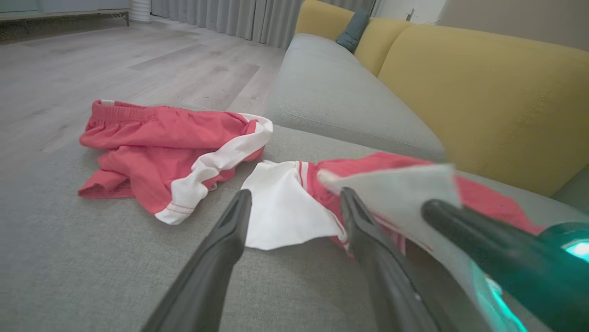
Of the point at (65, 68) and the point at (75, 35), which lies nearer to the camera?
the point at (65, 68)

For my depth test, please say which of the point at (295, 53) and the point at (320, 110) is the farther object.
the point at (295, 53)

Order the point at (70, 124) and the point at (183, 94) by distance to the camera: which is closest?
the point at (70, 124)

